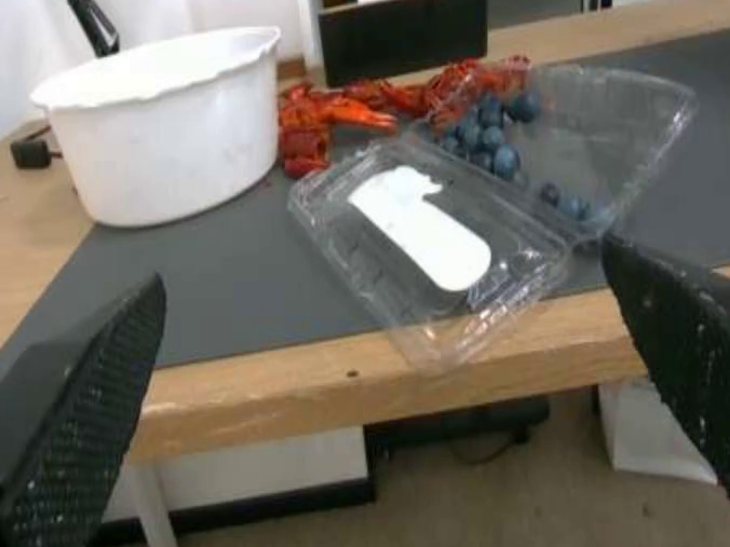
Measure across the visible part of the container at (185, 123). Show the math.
Real size ~ 18.2 cm
Edge pixels: (66, 160), (275, 96)
Size in the image = sqrt((275 - 66)**2 + (160 - 96)**2) = 219 px
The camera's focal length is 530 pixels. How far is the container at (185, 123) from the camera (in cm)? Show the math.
Distance from the camera = focal length * real size / size in the image = 530 * 18.2 / 219 = 44.0 cm
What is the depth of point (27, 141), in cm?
65.6
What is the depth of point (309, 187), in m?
0.412
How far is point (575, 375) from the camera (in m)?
0.265
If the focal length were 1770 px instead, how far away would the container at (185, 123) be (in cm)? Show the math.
Distance from the camera = focal length * real size / size in the image = 1770 * 18.2 / 219 = 147.1 cm
